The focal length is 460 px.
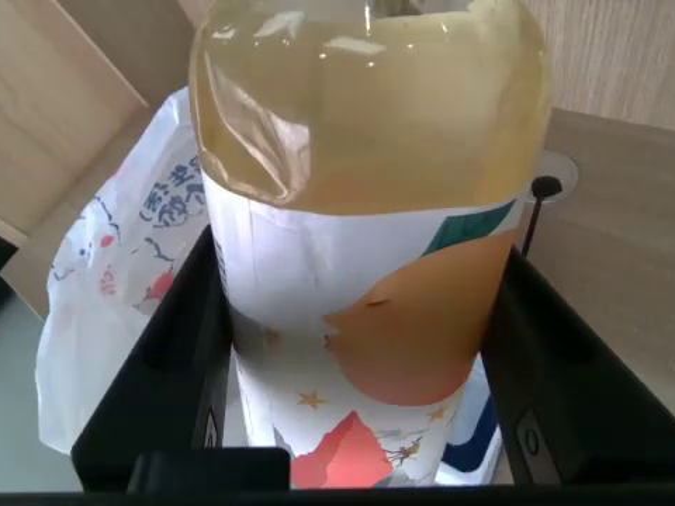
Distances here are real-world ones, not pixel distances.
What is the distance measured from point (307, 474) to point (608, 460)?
7.4 cm

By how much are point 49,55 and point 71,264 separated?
1.347ft

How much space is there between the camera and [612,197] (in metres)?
0.411

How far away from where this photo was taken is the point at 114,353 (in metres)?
0.383

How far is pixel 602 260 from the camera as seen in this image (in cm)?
38.7

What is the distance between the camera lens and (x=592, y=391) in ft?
0.249

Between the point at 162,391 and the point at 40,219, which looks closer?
the point at 162,391

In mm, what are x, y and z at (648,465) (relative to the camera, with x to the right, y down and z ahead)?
(43, 30, 67)

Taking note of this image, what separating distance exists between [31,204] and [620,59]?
2.456 ft

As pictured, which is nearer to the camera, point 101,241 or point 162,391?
point 162,391

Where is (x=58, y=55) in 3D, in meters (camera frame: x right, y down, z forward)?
(-0.383, -0.272, 0.601)

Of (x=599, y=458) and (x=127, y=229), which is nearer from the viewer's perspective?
(x=599, y=458)

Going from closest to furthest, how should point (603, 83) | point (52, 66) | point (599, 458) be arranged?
point (599, 458)
point (603, 83)
point (52, 66)

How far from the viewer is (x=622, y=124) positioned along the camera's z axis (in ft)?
1.435

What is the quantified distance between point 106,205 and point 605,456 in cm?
35.8

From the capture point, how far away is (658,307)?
0.357 metres

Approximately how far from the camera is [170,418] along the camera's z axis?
7.0 centimetres

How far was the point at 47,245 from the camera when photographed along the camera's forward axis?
0.632 metres

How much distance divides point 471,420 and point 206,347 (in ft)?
0.849

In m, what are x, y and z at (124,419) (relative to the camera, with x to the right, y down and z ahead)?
(-0.033, 0.026, 0.068)

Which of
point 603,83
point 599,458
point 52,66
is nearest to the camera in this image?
point 599,458

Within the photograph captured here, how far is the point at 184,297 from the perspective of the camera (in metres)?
0.092
